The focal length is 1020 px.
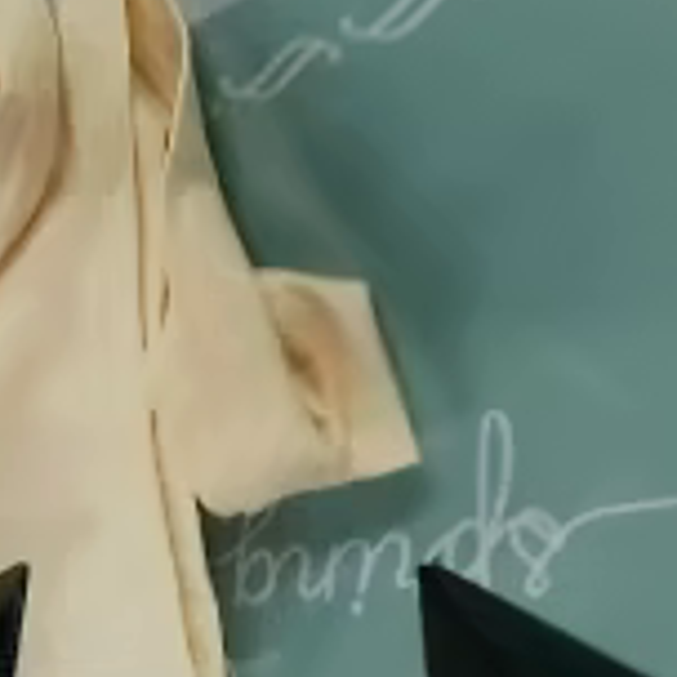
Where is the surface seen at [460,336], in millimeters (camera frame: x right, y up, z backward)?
(27, 0, -237)

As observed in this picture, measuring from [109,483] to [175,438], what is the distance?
0.025m

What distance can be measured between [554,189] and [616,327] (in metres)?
0.031

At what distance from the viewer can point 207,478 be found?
0.252 metres

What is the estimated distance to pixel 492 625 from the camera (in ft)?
0.538

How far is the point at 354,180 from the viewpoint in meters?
0.241

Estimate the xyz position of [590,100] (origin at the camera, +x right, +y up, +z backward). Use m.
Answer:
(0.049, 0.047, -0.213)

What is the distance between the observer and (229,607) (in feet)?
0.947

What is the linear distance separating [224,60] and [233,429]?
0.294ft

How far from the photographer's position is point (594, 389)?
0.225 metres

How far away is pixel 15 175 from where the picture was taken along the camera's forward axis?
27.0cm

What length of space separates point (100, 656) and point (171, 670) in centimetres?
2.1

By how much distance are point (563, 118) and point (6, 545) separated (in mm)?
179

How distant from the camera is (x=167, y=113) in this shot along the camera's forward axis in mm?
257

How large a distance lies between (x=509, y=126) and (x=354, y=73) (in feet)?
0.124

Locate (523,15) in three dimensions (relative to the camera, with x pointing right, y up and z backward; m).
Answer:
(0.036, 0.064, -0.215)

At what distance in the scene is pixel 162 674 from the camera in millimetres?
261

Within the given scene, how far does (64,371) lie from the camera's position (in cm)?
27.3
